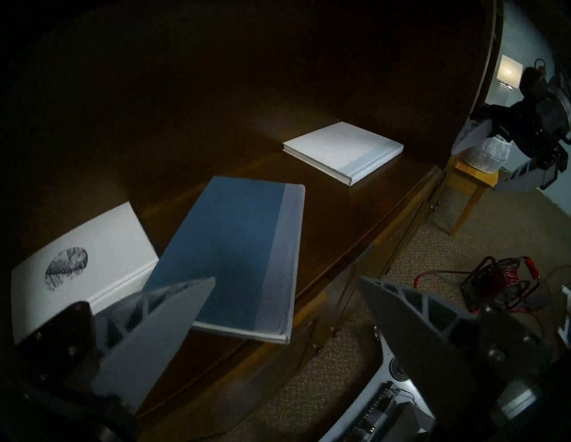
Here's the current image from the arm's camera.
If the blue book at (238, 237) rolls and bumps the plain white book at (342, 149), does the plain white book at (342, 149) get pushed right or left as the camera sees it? right
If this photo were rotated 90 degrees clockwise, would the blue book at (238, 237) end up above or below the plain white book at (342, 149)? above
